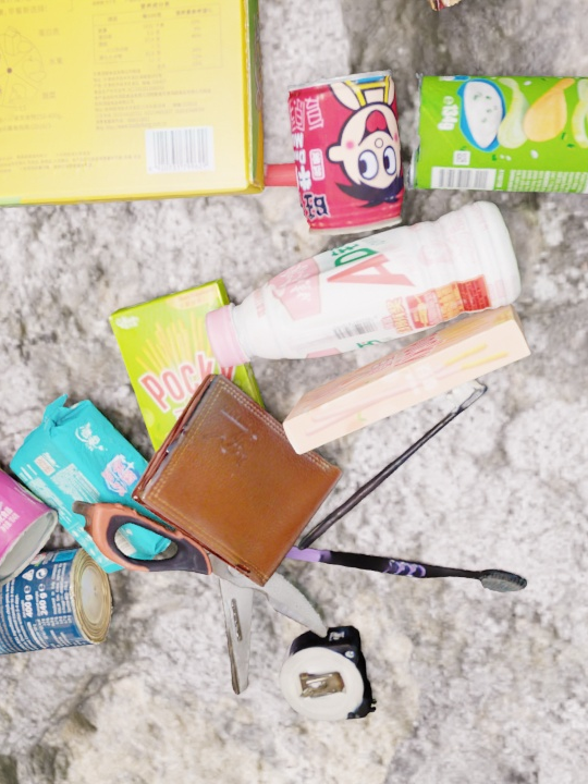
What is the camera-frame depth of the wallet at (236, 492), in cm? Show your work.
Edge pixels: (170, 432), (307, 526)
True size across the view ≈ 11.0 cm
Size in the image = √((307 - 170)² + (526 - 432)²) = 166 px
Focal length ≈ 1000 px
Depth = focal length · true size / size in the image = 1000 · 11.0 / 166 = 66.3 cm
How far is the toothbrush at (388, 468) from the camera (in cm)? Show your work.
Edge pixels: (299, 547), (485, 384)
True size across the view ≈ 17.5 cm
Size in the image = √((485 - 299)² + (547 - 384)²) = 247 px
Depth = focal length · true size / size in the image = 1000 · 17.5 / 247 = 70.9 cm
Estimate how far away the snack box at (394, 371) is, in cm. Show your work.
Edge pixels: (284, 430), (520, 326)
True size across the view ≈ 16.8 cm
Size in the image = √((520 - 284)² + (430 - 326)²) = 258 px
Depth = focal length · true size / size in the image = 1000 · 16.8 / 258 = 65.1 cm
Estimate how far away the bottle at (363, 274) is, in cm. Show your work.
Edge pixels: (208, 339), (513, 246)
True size across the view ≈ 20.6 cm
Size in the image = √((513 - 208)² + (339 - 246)²) = 319 px
Depth = focal length · true size / size in the image = 1000 · 20.6 / 319 = 64.6 cm
